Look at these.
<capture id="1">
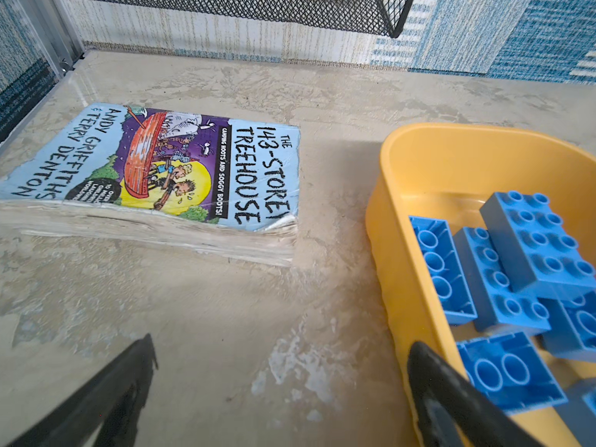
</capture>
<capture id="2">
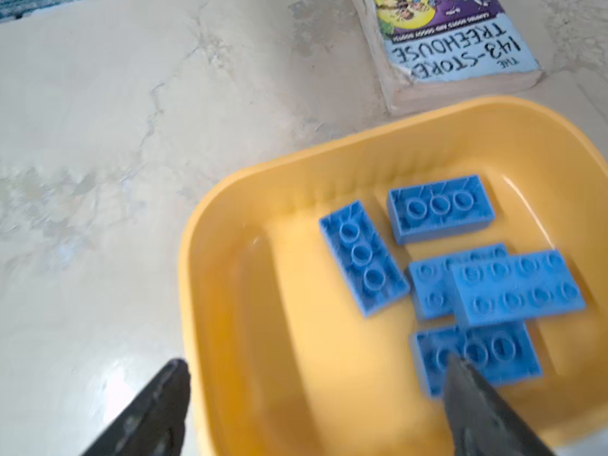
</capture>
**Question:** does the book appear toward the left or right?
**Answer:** Right.

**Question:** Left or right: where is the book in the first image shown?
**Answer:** Left.

